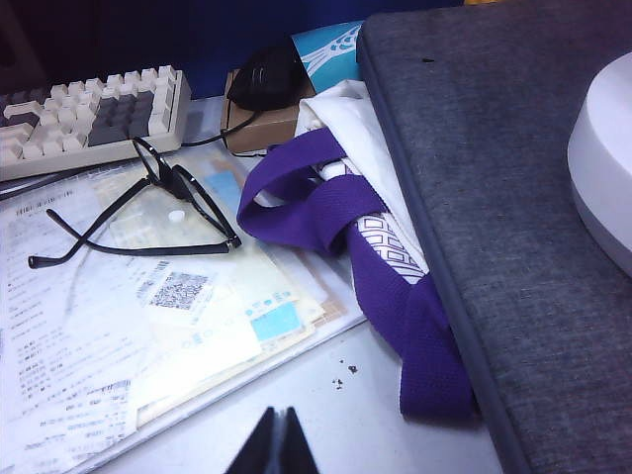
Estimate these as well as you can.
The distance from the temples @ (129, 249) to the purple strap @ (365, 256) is eighteen centimetres.
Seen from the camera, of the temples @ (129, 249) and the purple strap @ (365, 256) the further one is the temples.
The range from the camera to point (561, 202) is twenty-four centimetres.
